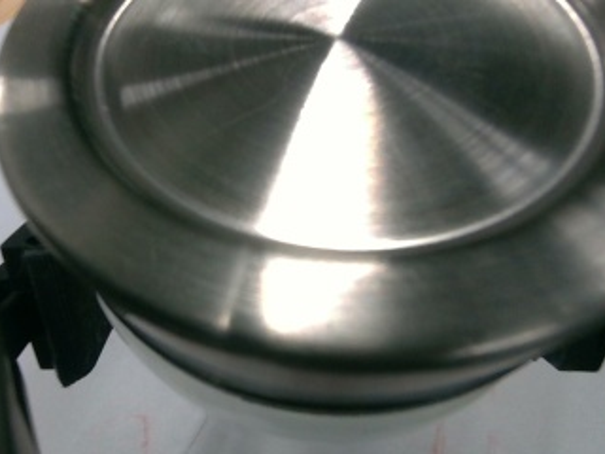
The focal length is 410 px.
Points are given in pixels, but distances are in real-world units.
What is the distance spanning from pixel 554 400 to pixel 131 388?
19.7cm

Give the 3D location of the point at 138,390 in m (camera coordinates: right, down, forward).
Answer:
(-0.075, 0.074, 0.181)

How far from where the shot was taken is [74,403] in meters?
0.175

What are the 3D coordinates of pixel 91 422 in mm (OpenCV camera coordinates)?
(-92, 86, 172)

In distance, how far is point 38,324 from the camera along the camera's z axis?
0.250ft

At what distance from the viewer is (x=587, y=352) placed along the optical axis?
0.257 feet

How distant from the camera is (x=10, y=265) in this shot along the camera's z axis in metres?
0.073

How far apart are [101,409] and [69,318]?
12.5 cm

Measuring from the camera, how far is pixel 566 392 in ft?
0.665

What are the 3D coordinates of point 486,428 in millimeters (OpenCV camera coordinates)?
(83, 91, 190)

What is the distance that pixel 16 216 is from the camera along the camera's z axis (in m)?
0.221

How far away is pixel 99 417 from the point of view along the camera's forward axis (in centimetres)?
17.4

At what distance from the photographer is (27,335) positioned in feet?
0.246

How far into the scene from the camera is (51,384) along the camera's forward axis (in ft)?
0.586
